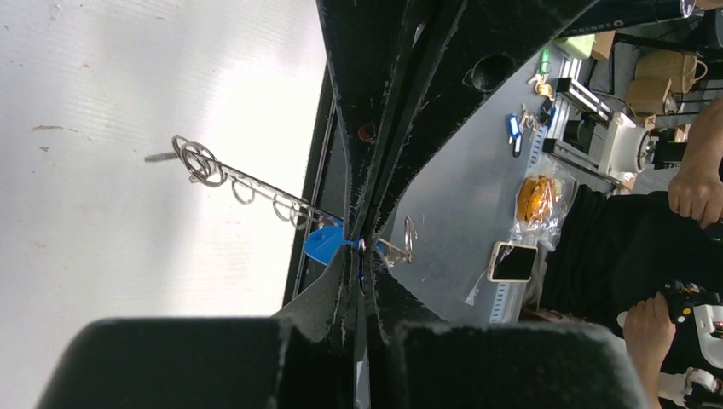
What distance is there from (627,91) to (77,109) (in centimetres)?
414.3

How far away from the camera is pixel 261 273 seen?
1.386ft

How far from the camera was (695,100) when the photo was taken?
3.50m

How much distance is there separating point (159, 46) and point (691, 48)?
3615 mm

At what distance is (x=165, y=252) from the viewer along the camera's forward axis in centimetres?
35.5

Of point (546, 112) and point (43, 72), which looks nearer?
point (43, 72)

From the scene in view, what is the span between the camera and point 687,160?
742mm

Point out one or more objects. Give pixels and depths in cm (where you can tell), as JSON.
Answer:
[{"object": "phone", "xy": [511, 262], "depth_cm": 74.9}, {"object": "grey keyring", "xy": [237, 192]}, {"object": "blue key", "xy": [323, 244]}]

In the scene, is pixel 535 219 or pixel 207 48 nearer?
pixel 207 48

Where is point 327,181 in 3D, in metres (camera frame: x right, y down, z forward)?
(-0.048, -0.033, 0.460)

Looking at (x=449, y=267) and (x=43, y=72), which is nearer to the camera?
(x=43, y=72)

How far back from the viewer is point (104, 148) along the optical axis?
311 millimetres

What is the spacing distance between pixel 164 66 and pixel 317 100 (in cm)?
15.9

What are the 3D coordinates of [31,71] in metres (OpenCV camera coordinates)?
(-0.252, -0.103, 0.275)

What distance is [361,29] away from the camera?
0.242ft

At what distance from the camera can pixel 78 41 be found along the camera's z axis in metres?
0.29

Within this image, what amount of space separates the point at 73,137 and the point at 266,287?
235 millimetres

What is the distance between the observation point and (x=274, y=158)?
40.8 cm
